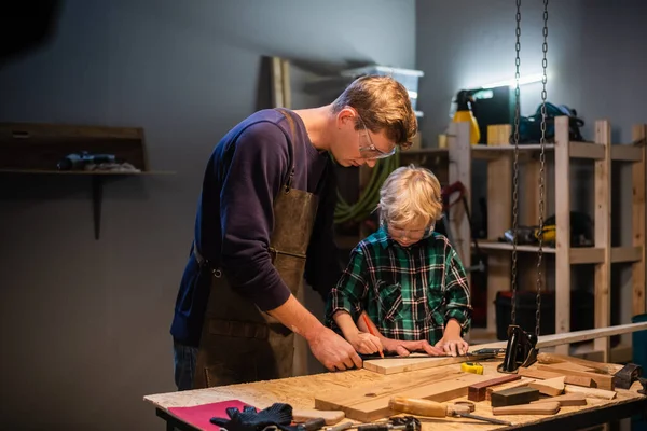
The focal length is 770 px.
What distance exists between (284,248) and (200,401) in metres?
0.66

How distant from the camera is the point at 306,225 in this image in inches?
103

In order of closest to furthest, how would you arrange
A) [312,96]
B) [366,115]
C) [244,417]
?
[244,417]
[366,115]
[312,96]

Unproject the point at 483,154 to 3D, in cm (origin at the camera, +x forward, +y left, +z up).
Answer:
(477, -99, 38)

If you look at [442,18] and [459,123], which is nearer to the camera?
[459,123]

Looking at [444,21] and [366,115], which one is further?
[444,21]

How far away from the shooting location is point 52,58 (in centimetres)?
421

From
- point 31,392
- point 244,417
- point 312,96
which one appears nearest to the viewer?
point 244,417

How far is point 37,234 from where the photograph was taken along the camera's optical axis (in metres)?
4.17

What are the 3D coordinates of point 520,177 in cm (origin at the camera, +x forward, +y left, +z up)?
(493, -126, 25)

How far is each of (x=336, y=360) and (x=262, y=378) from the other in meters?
0.34

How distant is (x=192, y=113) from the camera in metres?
4.79

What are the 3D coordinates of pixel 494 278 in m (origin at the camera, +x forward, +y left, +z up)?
(4.88, -1.09, -0.40)

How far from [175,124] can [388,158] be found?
4.62 ft

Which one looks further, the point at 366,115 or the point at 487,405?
the point at 366,115

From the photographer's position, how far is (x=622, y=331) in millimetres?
3010

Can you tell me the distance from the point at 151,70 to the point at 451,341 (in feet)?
8.93

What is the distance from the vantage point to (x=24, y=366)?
415 cm

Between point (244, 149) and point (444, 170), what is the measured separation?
323 cm

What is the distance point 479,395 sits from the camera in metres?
2.10

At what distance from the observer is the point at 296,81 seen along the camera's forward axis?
5309mm

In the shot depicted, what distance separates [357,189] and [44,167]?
2.31 meters

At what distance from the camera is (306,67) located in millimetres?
5340
